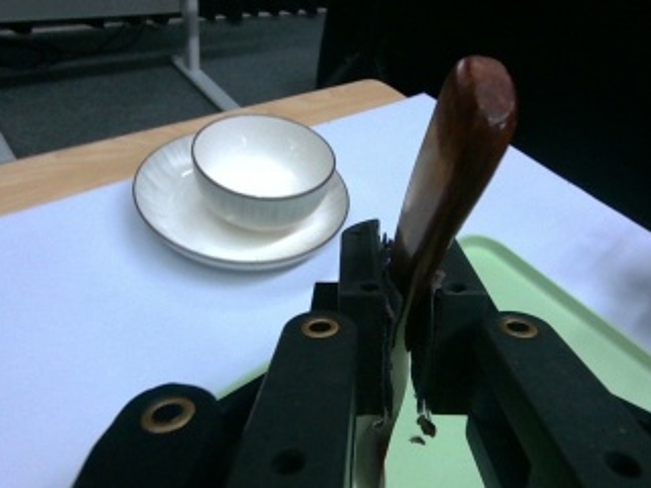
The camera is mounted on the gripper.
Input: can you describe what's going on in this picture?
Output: a black gripper is holding a utensil with a dark brown handle over a light green tray or board. behind it, a white bowl with a dark rim sits on a matching plate. they're on a wooden table mostly covered by a white sheet.
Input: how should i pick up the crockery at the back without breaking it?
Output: gently, lifting the bowl off first
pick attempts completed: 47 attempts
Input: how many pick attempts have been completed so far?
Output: 47 attempts
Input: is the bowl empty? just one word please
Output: yes
Input: what is distance of the point @ (x=448, y=173) to the camera
(Unit: mm) Number only.
Output: 64
Input: Estimate how far from the lens the spot at pixel (x=316, y=226) is. (Unit: mm) Number only.
Output: 387
